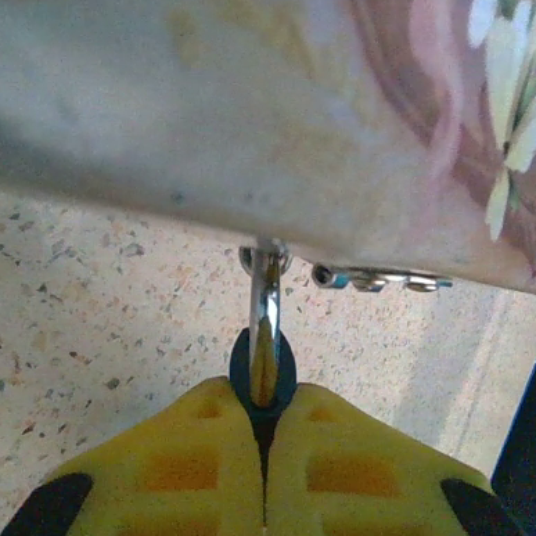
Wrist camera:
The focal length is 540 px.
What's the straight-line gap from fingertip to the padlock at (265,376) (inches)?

Approximately 0.5 inches.

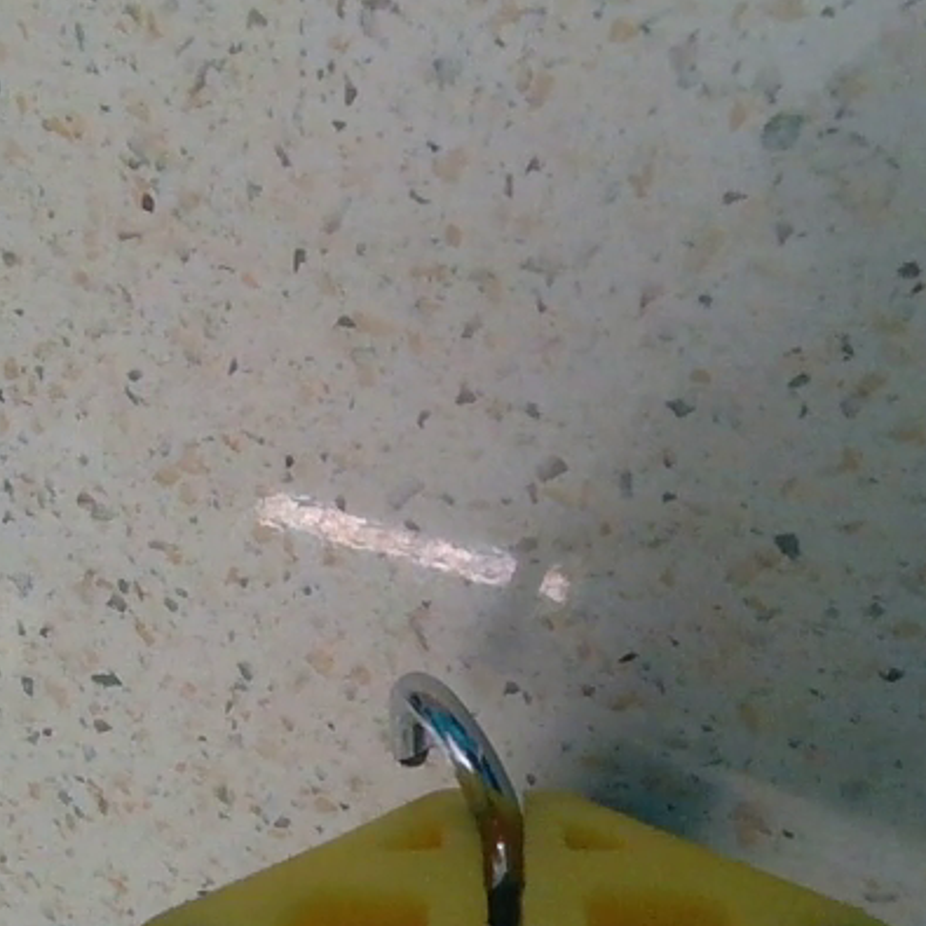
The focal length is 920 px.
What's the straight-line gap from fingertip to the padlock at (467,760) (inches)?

Approximately 0.4 inches.

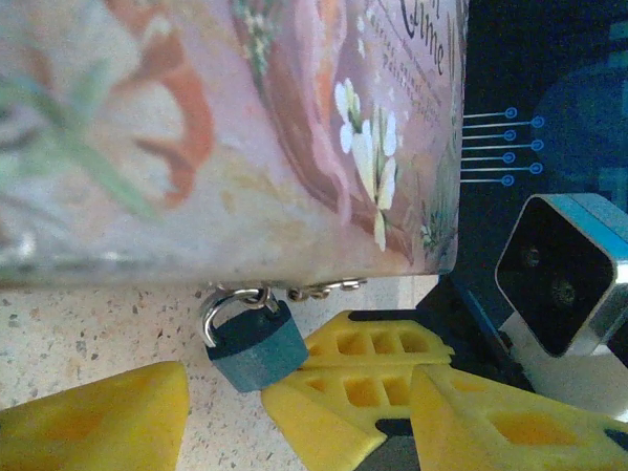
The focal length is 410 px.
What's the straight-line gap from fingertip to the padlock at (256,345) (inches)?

Approximately 0.9 inches.

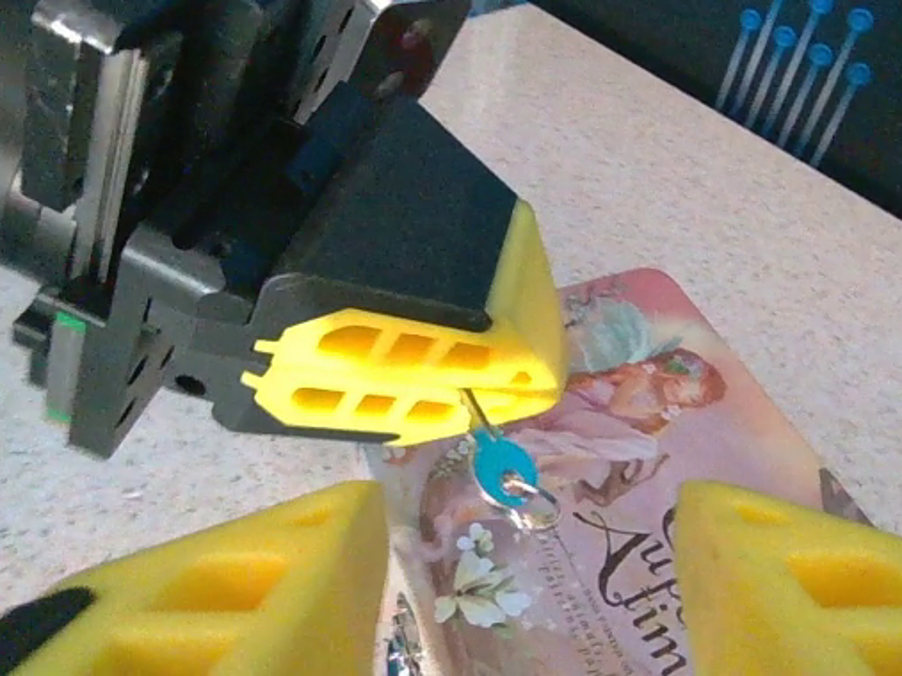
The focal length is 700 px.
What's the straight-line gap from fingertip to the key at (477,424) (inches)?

Approximately 1.8 inches.

